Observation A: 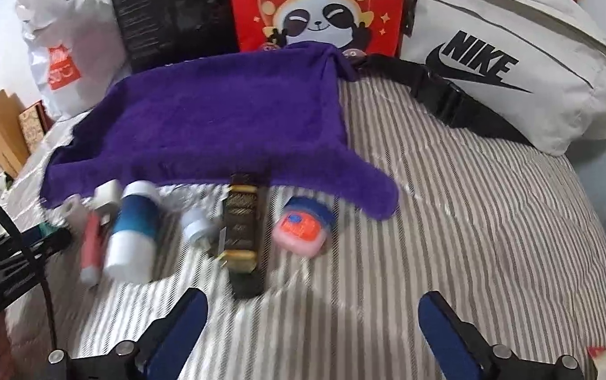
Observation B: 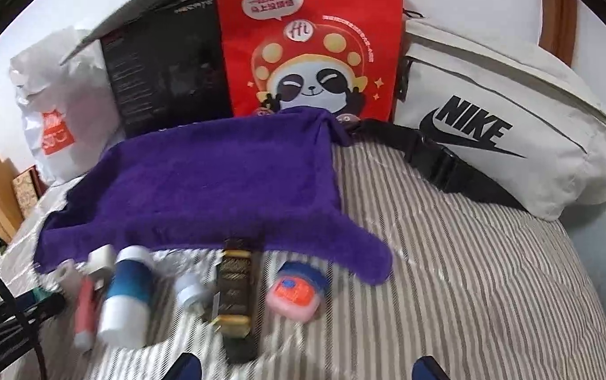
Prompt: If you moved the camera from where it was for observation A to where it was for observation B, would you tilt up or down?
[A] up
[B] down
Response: A

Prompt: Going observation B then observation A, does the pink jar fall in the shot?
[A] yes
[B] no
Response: B

